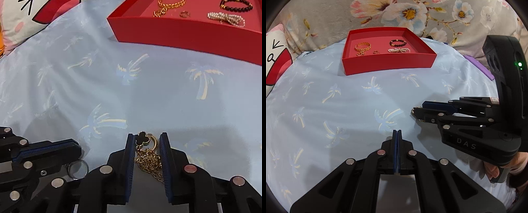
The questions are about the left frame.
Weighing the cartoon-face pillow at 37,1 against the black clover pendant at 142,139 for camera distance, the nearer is the black clover pendant.
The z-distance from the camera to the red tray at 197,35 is 0.164 m.
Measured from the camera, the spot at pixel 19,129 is 0.181 m away.
